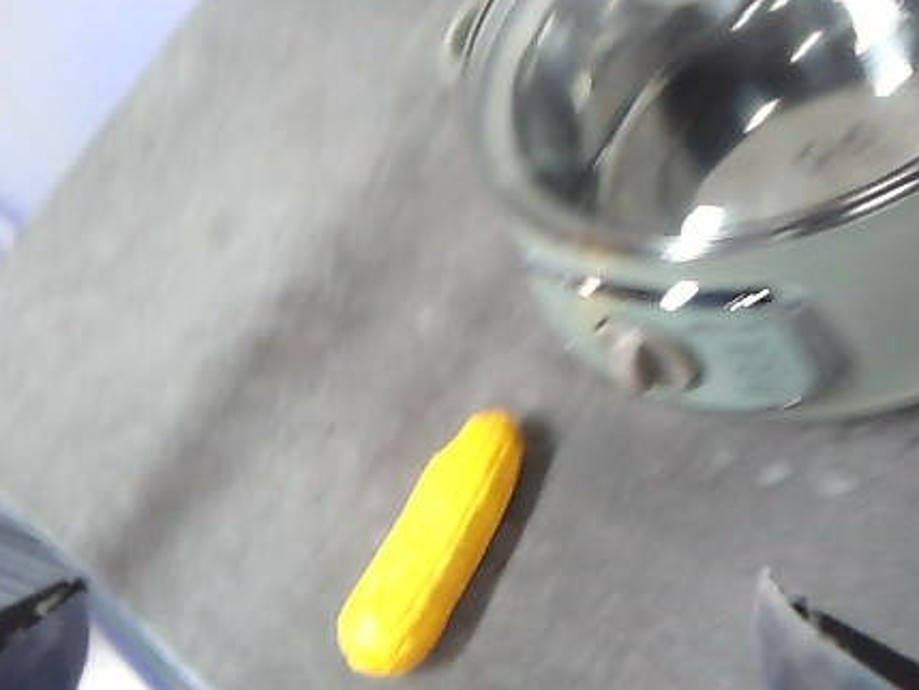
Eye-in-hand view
left or right of the gripper, the lid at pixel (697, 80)?
A. left
B. right
Answer: B.
How do I reposition the tool tip sideways and up or down so it's aimed at the yellow corn?
A. 0.7 inches left, 6.2 inches down
B. 0.7 inches left, 6.2 inches up
Answer: A.
In the gripper's frame, where vertically is the lid compared with the gripper's line of pointing?
A. 2.2 inches up
B. 2.2 inches down
Answer: A.
Forward distance along the gripper's pointing direction, fingertips to the lid?
A. 14.3 inches
B. 31.3 inches
Answer: A.
